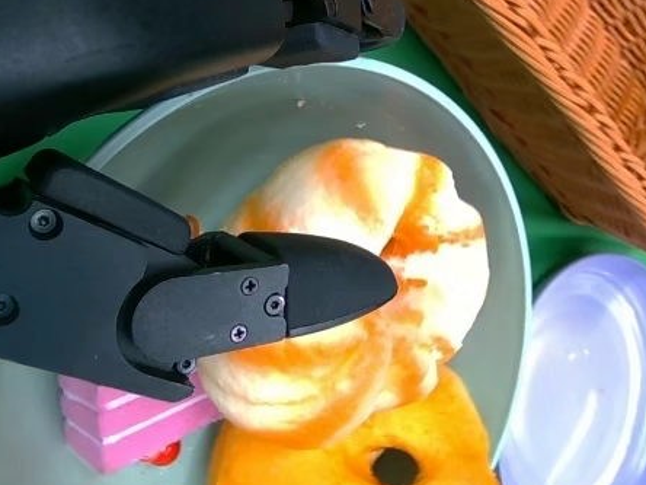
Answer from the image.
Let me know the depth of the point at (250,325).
4.6in.
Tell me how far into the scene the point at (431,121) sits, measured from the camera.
8.5in.
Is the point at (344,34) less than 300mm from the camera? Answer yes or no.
Yes.
